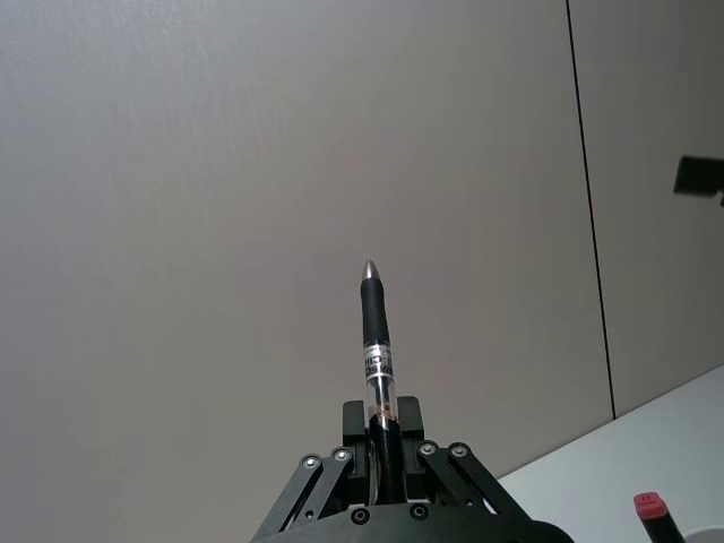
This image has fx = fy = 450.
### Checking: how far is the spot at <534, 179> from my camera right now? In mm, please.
The camera is 488 mm from the spot at <534, 179>.

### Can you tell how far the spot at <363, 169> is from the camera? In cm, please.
Roughly 41.5 cm from the viewpoint.

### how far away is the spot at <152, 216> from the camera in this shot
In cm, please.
About 35.2 cm from the camera.

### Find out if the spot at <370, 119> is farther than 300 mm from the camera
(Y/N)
Y

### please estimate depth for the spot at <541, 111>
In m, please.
Depth: 0.482 m.

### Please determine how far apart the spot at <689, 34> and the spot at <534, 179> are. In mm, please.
roughly 304 mm

